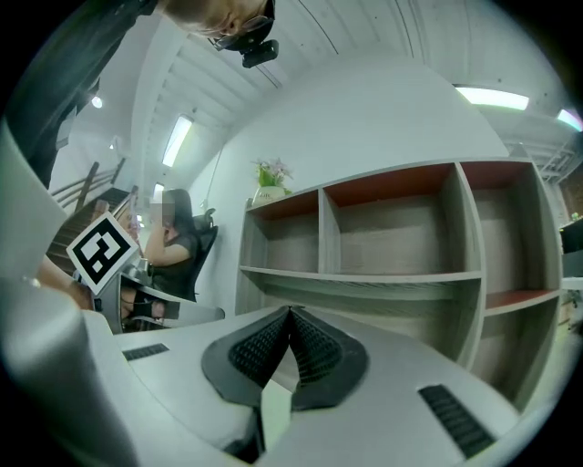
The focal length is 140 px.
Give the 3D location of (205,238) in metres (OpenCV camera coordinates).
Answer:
(-0.509, 0.018, 0.733)

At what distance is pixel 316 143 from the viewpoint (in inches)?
21.21

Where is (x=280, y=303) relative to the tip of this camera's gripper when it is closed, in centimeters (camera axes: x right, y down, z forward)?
(-3.6, 19.9, 37.3)

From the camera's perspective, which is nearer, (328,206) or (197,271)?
(328,206)

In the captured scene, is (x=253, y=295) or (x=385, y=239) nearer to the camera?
(x=385, y=239)

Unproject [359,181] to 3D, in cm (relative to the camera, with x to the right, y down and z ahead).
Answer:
(15.3, -12.1, 28.1)

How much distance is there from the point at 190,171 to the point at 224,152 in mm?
1796

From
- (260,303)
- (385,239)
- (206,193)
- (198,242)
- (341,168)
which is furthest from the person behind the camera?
(206,193)

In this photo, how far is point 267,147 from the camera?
777 millimetres

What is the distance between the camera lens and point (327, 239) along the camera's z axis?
31.4 centimetres

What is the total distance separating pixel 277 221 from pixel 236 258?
1.105ft

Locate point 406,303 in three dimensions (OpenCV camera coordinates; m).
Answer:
(0.277, 0.164, 0.254)

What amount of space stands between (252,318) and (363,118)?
706 millimetres

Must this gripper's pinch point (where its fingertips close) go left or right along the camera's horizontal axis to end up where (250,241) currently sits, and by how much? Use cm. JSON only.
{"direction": "left", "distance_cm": 15.0}

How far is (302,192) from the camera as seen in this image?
0.357 meters

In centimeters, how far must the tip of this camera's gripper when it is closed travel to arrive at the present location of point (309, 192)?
30.1

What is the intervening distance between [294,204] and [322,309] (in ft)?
1.097

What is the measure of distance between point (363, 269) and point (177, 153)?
2.588 m

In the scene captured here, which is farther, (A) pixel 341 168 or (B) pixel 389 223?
(A) pixel 341 168

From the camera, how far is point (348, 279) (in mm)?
243

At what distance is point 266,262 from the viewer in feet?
1.833

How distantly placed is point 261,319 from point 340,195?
0.347 metres

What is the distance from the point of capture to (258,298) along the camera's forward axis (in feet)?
1.652

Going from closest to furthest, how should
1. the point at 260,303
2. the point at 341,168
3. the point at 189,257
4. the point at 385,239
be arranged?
the point at 385,239 < the point at 341,168 < the point at 260,303 < the point at 189,257

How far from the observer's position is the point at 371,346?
0.053 m

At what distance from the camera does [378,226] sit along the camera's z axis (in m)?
0.341

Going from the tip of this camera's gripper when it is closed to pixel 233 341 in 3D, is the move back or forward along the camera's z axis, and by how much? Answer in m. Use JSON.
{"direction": "back", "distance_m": 0.050}
